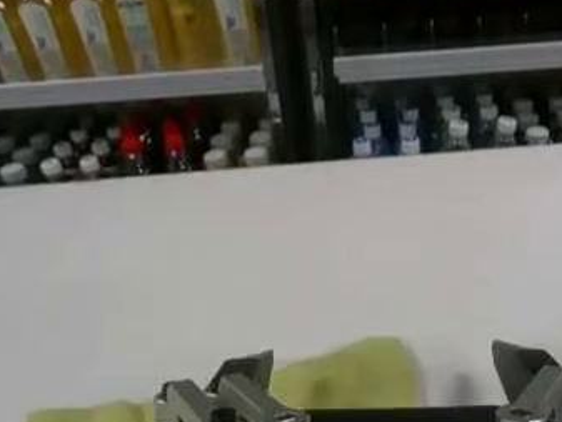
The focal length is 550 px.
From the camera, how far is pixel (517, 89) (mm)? 1018 millimetres
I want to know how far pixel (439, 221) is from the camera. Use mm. 327 millimetres
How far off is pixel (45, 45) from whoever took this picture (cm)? 92.2 centimetres
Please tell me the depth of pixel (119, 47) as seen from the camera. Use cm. 91.5 centimetres
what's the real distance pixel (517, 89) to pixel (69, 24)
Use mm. 777 millimetres
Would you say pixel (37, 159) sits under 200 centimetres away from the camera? yep
